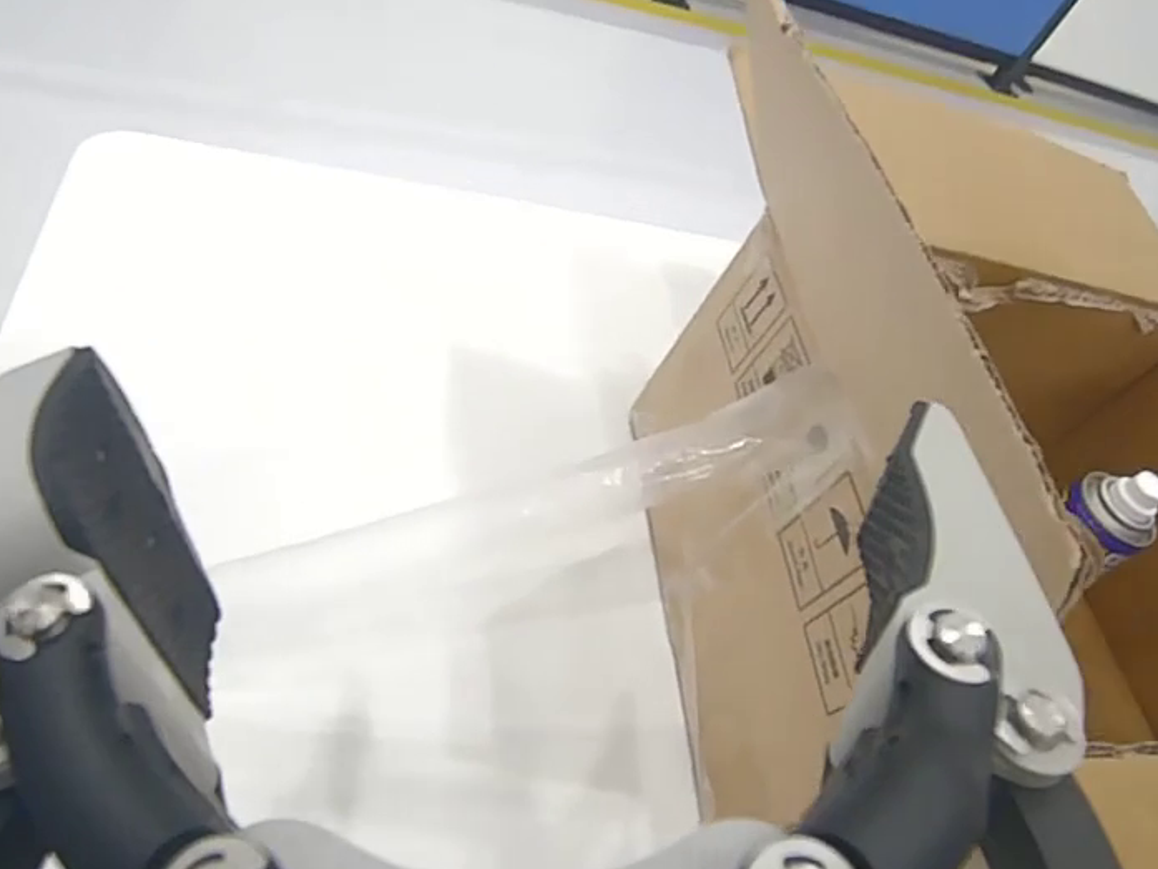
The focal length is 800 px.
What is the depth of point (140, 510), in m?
0.10
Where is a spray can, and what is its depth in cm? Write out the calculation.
Location: (1117, 505)
Edge pixels: (1102, 473), (1150, 544)
Size in the image = √((1150 − 1102)² + (544 − 473)²) = 86 px
Physical size ≈ 4.1 cm
Distance from the camera = focal length × physical size ÷ size in the image = 800 × 4.1 ÷ 86 = 38.1 cm
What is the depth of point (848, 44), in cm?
257.1
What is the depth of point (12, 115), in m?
1.37
